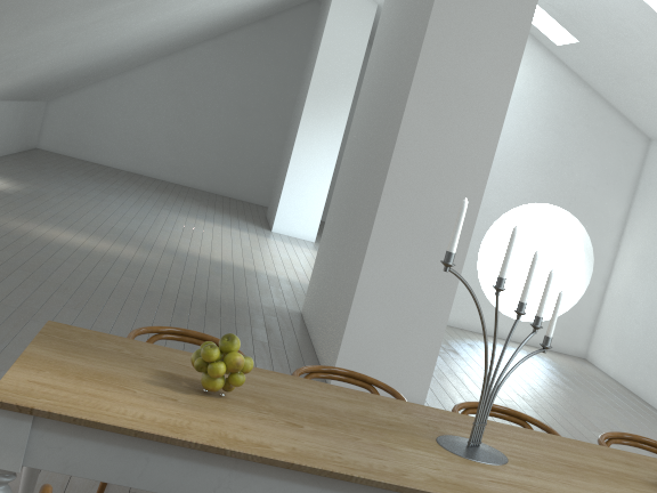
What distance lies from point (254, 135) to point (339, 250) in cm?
1176

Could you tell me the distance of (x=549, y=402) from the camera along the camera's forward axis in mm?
8667

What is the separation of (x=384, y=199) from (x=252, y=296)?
3274 mm

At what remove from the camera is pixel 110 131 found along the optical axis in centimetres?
1952

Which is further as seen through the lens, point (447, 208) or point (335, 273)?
point (335, 273)

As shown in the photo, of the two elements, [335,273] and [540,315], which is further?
[335,273]

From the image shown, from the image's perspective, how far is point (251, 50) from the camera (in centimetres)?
1957

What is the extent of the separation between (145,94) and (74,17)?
1009cm

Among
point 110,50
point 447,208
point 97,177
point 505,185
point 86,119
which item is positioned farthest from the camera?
point 86,119

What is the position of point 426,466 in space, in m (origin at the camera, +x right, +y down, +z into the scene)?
(0.32, 0.71, 3.25)

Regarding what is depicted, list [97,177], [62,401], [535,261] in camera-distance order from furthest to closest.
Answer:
[97,177], [535,261], [62,401]

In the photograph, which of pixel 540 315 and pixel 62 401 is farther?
pixel 540 315

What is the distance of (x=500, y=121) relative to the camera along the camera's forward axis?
7033mm

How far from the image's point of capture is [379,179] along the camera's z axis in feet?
23.9

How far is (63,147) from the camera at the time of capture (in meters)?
19.5

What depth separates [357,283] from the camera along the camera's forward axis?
23.3 ft

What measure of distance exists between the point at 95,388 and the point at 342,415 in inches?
35.0

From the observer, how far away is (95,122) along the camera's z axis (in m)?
19.5

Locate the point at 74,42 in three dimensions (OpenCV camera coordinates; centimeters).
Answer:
(-285, -229, 1152)

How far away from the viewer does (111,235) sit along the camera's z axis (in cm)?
1140

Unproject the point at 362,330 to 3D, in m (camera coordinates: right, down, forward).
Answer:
(0.24, 0.59, 7.14)

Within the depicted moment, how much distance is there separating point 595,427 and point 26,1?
219 inches

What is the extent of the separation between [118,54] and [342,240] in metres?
8.03
